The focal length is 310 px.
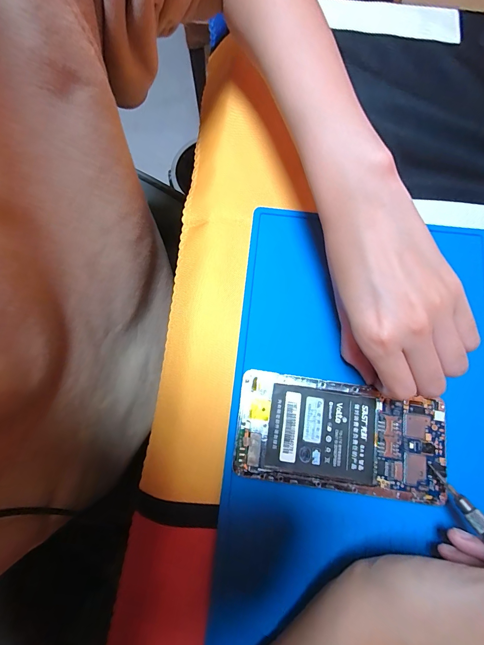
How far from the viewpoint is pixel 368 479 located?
202 millimetres

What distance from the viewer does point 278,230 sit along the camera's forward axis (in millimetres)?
253

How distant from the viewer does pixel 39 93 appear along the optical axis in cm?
19.1

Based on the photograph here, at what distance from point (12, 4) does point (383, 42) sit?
1.066 ft

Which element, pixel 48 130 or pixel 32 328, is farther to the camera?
pixel 32 328

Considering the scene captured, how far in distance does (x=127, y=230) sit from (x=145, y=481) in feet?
0.692

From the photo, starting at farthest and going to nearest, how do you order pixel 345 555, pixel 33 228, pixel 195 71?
pixel 195 71 → pixel 33 228 → pixel 345 555

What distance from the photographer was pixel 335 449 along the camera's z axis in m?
0.208

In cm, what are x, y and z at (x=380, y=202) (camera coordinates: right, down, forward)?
(7.7, -6.7, 17.1)

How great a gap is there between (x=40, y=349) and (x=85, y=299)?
0.200 ft

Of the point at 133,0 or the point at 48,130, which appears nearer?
the point at 133,0

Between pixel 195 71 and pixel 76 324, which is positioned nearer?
pixel 76 324

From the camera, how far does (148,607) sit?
0.200 m

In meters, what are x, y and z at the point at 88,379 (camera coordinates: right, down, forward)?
(-0.165, 0.061, 0.329)

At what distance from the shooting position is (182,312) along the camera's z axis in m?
0.248

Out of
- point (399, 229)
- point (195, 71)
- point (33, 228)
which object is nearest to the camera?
point (399, 229)

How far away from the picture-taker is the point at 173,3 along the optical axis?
20.3 cm

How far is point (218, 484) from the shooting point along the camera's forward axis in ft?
0.683

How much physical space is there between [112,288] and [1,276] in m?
0.104

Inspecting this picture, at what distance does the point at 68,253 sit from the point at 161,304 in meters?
0.125

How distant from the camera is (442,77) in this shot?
11.44 inches

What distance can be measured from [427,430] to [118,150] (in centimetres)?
30.1

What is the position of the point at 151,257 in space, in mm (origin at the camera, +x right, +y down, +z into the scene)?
(-95, -68, 321)
